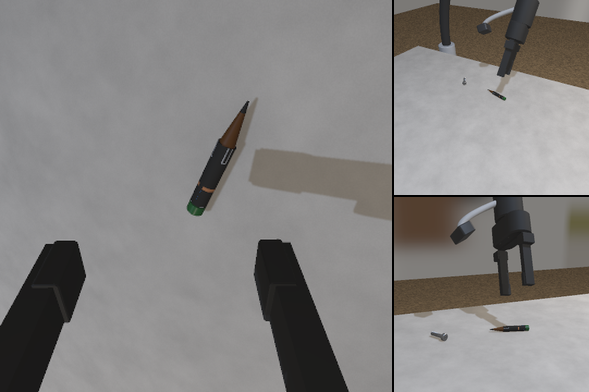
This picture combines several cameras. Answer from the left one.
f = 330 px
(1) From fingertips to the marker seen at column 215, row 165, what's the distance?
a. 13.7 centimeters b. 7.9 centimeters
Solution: b
